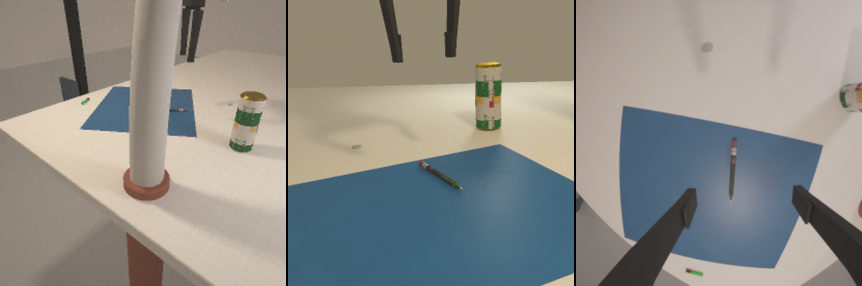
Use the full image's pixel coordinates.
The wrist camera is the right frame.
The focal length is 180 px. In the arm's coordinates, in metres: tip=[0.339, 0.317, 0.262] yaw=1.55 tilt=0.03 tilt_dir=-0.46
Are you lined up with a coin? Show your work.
Coin: at (707, 47)
Spot straight below the gripper: (739, 150)
Offset right in the picture ≈ -0.052 m
Offset up in the picture ≈ 0.179 m
Picture right, in the arm's axes = (cos(yaw), sin(yaw)) = (cos(1.55), sin(1.55)) = (0.021, 1.000)
Picture up, in the arm's axes = (-sin(yaw), cos(yaw)) = (-1.000, 0.021)
Move = offset right * picture right + offset up * picture up = -0.052 * (0.021, 1.000) + 0.179 * (-1.000, 0.021) = (-0.180, -0.048) m
Target = tip + move = (0.339, 0.317) + (-0.180, -0.048) = (0.159, 0.269) m
Length of the move = sqrt((-0.180)^2 + (-0.048)^2) = 0.186 m
Lined up (within 0.02 m)? 0.186 >= 0.02, so no
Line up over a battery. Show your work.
Battery: at (694, 273)
Spot straight below the gripper: (739, 150)
Offset right in the picture ≈ -0.112 m
Offset up in the picture ≈ -0.313 m
Picture right, in the arm's axes = (cos(yaw), sin(yaw)) = (cos(1.55), sin(1.55)) = (0.021, 1.000)
Picture up, in the arm's axes = (-sin(yaw), cos(yaw)) = (-1.000, 0.021)
Move = offset right * picture right + offset up * picture up = -0.112 * (0.021, 1.000) + (-0.313) * (-1.000, 0.021) = (0.311, -0.119) m
Target = tip + move = (0.339, 0.317) + (0.311, -0.119) = (0.650, 0.198) m
Length of the move = sqrt(0.311^2 + (-0.119)^2) = 0.333 m
Already lined up (within 0.02 m)? 0.333 >= 0.02, so no
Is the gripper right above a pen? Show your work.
Pen: at (732, 168)
Spot straight below the gripper: (739, 150)
Offset right in the picture ≈ -0.012 m
Offset up in the picture ≈ -0.030 m
Picture right, in the arm's axes = (cos(yaw), sin(yaw)) = (cos(1.55), sin(1.55)) = (0.021, 1.000)
Picture up, in the arm's axes = (-sin(yaw), cos(yaw)) = (-1.000, 0.021)
Move = offset right * picture right + offset up * picture up = -0.012 * (0.021, 1.000) + (-0.030) * (-1.000, 0.021) = (0.030, -0.013) m
Target = tip + move = (0.339, 0.317) + (0.030, -0.013) = (0.369, 0.304) m
Length of the move = sqrt(0.030^2 + (-0.013)^2) = 0.033 m
Lined up (within 0.02 m)? 0.033 >= 0.02, so no
